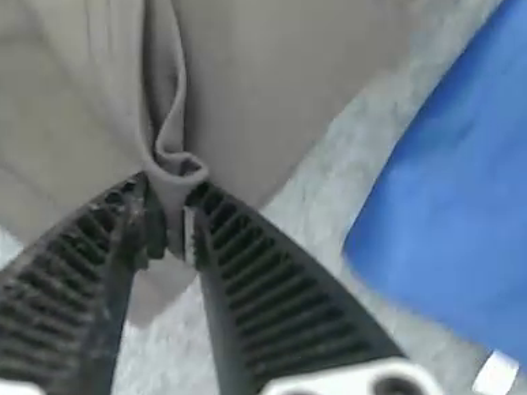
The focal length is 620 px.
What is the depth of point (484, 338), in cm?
22.3
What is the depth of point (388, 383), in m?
0.078
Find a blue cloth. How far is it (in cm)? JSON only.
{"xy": [503, 224], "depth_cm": 21.2}
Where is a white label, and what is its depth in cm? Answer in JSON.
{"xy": [496, 377], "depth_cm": 25.1}
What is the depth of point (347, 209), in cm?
23.8
